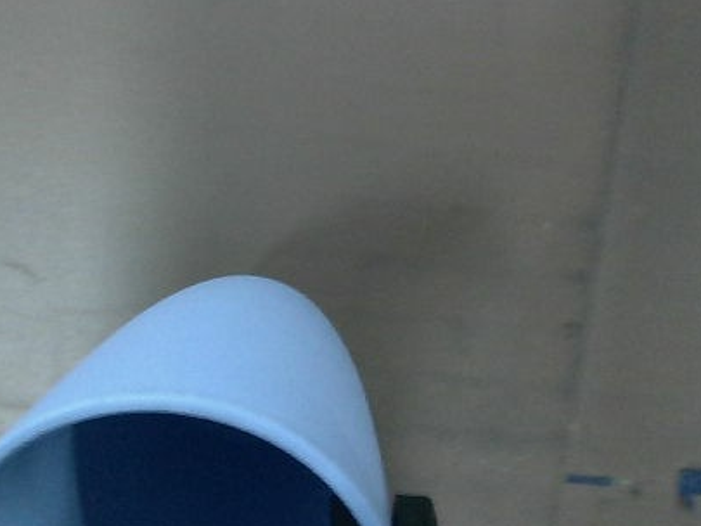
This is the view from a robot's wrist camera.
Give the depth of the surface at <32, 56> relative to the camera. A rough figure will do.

About 11 in

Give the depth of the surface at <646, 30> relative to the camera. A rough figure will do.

About 11 in

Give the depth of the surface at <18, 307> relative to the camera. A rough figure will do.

About 11 in

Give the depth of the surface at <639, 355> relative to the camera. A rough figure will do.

About 11 in

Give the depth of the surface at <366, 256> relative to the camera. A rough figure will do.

About 11 in

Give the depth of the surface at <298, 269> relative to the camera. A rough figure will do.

About 11 in

